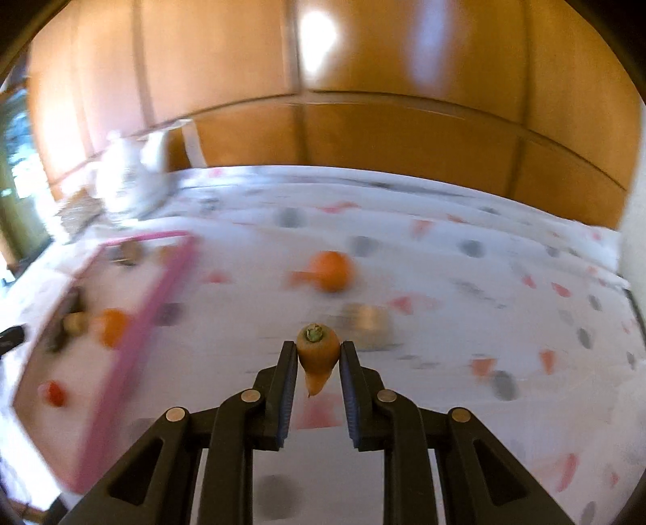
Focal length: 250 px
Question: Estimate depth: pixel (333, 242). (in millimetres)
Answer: 282mm

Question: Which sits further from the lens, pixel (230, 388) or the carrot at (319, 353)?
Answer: pixel (230, 388)

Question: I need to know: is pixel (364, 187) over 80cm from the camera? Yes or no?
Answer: no

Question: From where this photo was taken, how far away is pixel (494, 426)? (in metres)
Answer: 0.124m

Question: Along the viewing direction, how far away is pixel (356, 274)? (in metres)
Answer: 0.248m

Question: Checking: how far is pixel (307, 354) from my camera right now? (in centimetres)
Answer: 11.1cm

